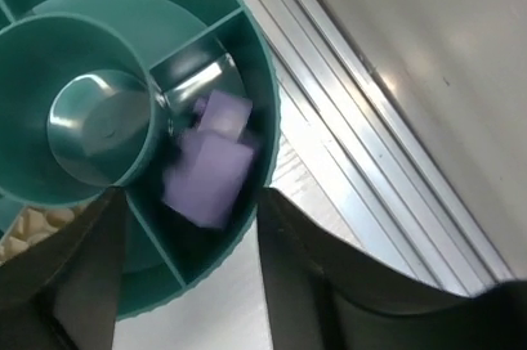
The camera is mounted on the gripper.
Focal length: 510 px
Prompt: Which side of the fingers is the purple lego located at <206, 179> on, and how far over? [centimetres]
Response: 0.5 to the right

Prompt: Forward gap along the gripper's axis between gripper tips and the purple lego located at <206, 179>? [centimetres] Leave out the unit.
Response: 2.4

